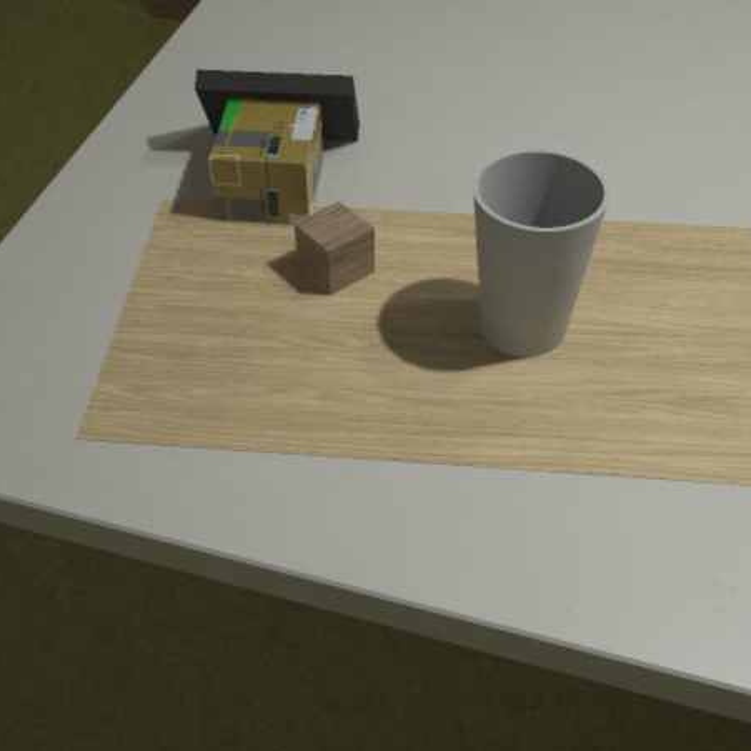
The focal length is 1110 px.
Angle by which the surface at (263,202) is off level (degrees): 90
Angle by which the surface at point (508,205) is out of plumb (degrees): 6
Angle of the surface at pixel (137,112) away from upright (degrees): 90
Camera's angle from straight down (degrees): 44
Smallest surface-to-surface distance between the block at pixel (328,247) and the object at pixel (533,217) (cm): 8
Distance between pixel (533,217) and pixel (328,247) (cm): 13
